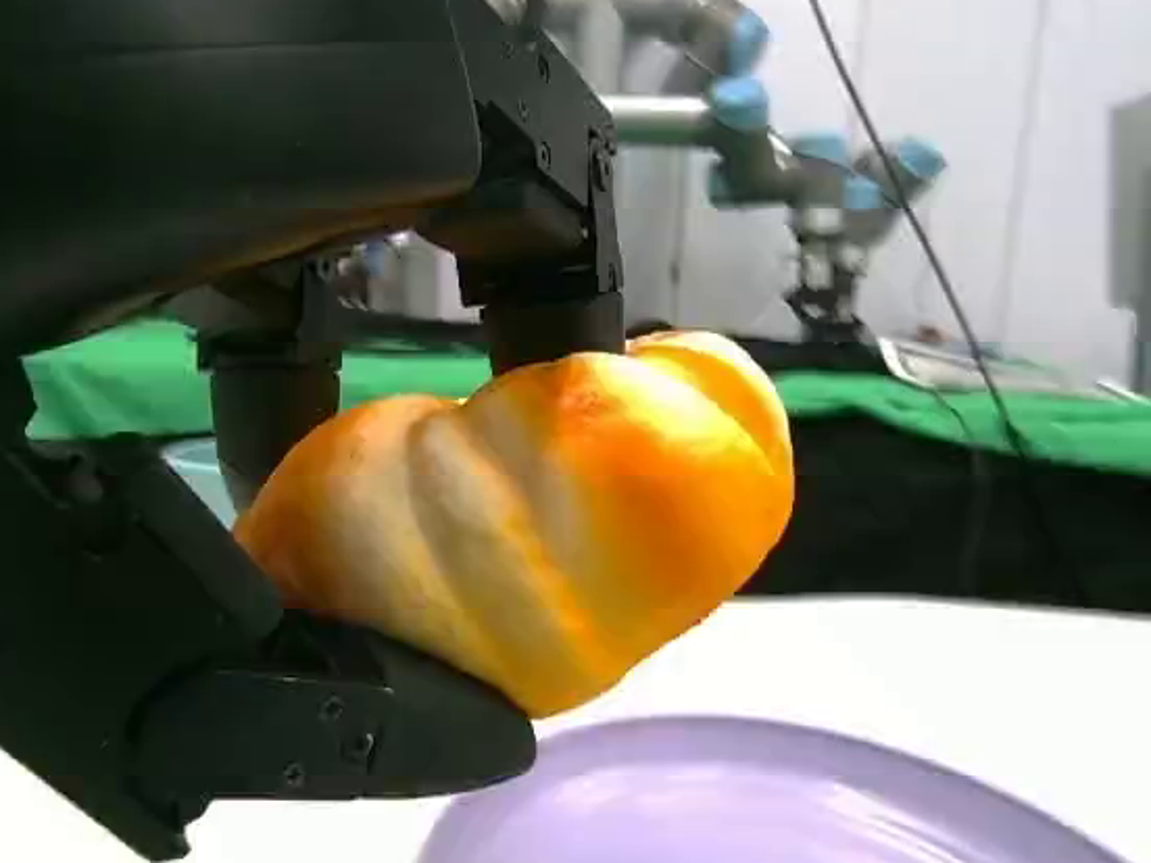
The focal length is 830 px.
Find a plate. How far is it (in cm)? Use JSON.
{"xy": [653, 814], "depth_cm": 27.9}
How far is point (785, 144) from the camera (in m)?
1.145
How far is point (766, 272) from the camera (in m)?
1.928
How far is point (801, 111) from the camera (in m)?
1.762
